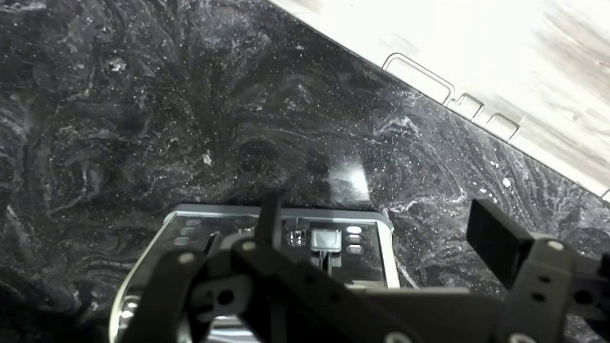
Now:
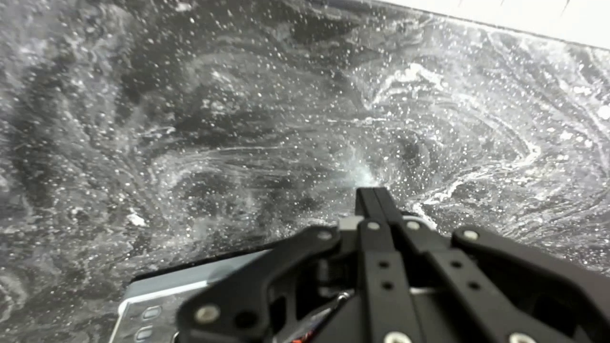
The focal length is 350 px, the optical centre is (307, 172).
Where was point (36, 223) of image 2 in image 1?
[143, 139]
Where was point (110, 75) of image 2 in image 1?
[243, 66]
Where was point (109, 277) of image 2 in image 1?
[163, 197]
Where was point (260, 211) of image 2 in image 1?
[287, 180]
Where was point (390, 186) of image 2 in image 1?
[372, 190]
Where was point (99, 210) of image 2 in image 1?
[188, 145]
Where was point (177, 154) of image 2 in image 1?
[255, 124]
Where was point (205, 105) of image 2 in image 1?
[285, 101]
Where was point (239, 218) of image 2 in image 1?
[271, 180]
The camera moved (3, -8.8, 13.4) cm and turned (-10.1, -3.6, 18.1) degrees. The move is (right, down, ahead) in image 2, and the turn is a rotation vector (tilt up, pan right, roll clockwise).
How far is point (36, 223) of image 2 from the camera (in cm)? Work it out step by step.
In image 1: (143, 139)
Lens distortion: small
Corrected for the turn = (143, 139) rotated by (10.1, 3.6, -18.1) degrees = (154, 128)
Disparity in x = 154 - 36 = 118 px
Pixels from centre = 154 - 307 = -153 px
Depth = (focal length * move right - pixels from centre * move ahead) / disparity = (350 * 3 - (-153) * 13.4) / 118 = (1050 - (-2050.2)) / 118 = 3100.2 / 118 = 26.3 cm
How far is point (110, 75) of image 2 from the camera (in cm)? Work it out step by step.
In image 1: (243, 66)
Lens distortion: small
Corrected for the turn = (243, 66) rotated by (10.1, 3.6, -18.1) degrees = (220, 21)
Disparity in x = 220 - 110 = 110 px
Pixels from centre = 220 - 307 = -87 px
Depth = (focal length * move right - pixels from centre * move ahead) / disparity = (350 * 3 - (-87) * 13.4) / 110 = (1050 - (-1165.8)) / 110 = 2215.8 / 110 = 20.1 cm
